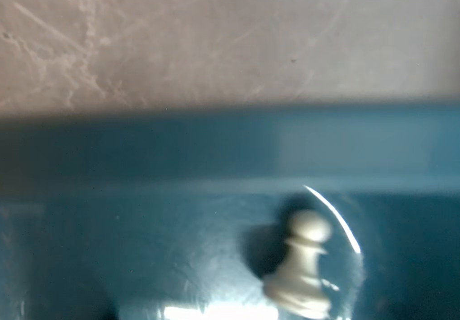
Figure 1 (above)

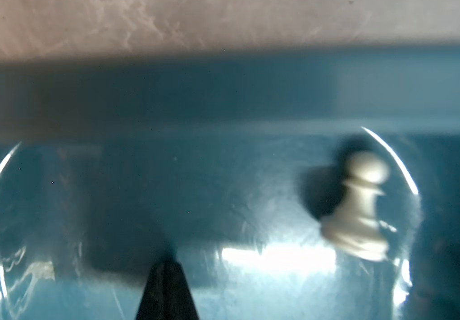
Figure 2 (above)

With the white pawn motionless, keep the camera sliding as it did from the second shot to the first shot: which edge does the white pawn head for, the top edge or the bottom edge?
the bottom edge
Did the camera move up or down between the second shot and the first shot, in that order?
up
